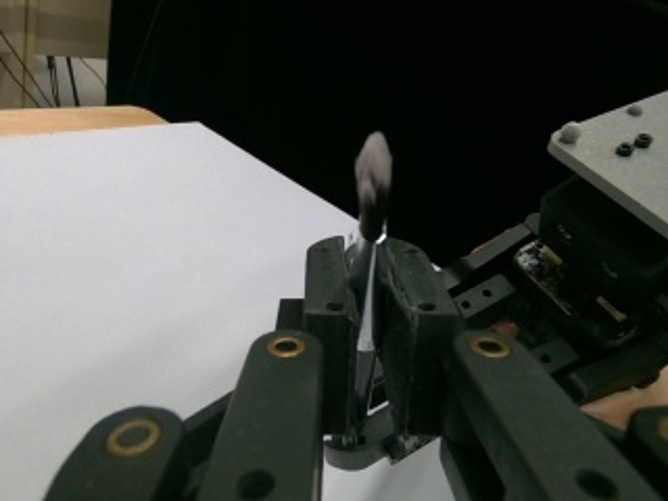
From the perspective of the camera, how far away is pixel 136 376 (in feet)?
0.790

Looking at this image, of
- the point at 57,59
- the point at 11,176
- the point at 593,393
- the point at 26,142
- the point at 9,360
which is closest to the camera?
the point at 593,393

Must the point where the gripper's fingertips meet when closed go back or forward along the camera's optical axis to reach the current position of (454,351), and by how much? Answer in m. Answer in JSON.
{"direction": "back", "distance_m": 0.041}

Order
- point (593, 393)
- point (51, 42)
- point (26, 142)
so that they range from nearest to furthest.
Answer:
point (593, 393), point (26, 142), point (51, 42)

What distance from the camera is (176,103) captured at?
1480 millimetres

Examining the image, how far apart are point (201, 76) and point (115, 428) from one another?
5.015 ft

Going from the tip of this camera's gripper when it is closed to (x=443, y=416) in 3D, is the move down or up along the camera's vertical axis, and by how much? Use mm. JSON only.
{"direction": "down", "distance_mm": 21}

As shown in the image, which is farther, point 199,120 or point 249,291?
point 199,120

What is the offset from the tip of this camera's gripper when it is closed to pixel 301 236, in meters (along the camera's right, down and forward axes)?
(-0.036, -0.021, 0.322)

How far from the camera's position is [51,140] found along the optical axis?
40.9cm

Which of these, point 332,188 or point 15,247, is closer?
point 15,247

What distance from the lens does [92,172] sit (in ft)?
1.288

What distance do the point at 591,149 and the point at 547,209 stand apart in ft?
0.087

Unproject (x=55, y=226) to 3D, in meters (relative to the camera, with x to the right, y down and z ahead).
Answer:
(-0.200, -0.017, 0.316)

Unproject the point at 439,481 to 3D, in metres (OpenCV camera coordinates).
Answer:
(0.060, 0.132, 0.260)

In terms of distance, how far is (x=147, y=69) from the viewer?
1350 mm

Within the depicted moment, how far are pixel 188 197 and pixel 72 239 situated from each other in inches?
4.94

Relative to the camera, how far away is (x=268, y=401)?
6.0 cm

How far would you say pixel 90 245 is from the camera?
313 mm

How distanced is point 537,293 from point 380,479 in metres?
0.139

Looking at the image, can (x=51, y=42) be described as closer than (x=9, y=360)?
No

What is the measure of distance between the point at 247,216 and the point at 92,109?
0.286 metres

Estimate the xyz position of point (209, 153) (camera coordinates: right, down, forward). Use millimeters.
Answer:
(-144, -113, 519)

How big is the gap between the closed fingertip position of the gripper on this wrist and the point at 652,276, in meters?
0.096

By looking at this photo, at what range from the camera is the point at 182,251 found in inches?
13.68

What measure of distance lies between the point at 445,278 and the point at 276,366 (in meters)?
0.130

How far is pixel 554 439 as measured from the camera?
0.178 feet
